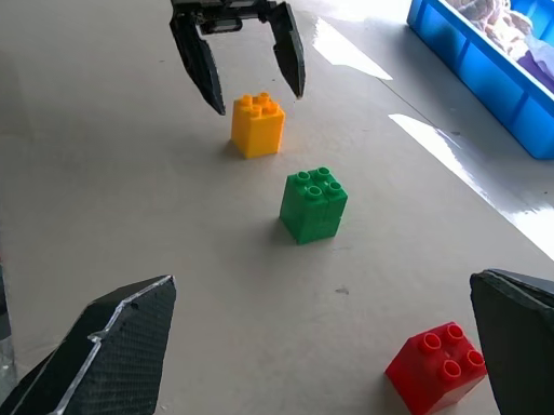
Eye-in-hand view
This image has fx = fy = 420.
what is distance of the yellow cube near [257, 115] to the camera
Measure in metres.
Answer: approximately 0.31 m
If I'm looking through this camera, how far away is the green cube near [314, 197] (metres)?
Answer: approximately 0.26 m
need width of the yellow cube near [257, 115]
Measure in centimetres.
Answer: approximately 4 cm
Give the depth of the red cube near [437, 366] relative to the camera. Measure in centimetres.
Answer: approximately 20 cm
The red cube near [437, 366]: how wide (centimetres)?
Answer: approximately 4 cm
